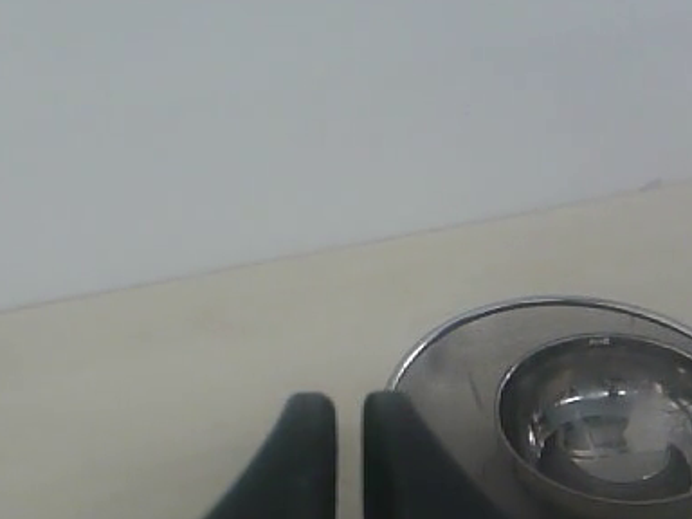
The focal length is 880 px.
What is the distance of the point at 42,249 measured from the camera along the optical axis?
0.773 metres

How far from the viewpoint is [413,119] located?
2.502ft

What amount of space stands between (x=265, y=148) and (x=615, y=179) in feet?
1.078

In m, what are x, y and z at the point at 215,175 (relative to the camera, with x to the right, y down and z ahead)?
(-0.112, -0.072, 0.761)

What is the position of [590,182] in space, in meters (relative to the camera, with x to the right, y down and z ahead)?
(0.227, -0.071, 0.826)

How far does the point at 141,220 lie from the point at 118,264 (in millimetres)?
50

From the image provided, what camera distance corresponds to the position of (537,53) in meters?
0.749

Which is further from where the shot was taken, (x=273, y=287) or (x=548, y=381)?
(x=273, y=287)

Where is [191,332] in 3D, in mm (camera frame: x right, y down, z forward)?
(-128, 61, 739)

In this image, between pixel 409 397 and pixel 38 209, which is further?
pixel 38 209

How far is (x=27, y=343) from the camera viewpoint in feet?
2.478

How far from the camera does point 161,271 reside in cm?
80.3

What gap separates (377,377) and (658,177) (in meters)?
0.360

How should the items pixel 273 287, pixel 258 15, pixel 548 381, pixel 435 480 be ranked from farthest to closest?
1. pixel 273 287
2. pixel 258 15
3. pixel 548 381
4. pixel 435 480

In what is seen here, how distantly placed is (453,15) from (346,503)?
648mm

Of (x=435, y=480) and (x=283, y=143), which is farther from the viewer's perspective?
(x=283, y=143)

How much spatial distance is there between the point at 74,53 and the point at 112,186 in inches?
4.60

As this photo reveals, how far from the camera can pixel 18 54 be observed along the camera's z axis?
0.683m

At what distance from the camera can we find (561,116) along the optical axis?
783mm

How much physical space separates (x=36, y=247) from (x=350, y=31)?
1.072ft

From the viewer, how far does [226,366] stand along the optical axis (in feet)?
2.280

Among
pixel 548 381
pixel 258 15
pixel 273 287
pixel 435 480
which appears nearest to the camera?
pixel 435 480

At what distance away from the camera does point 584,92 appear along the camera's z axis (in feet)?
2.541
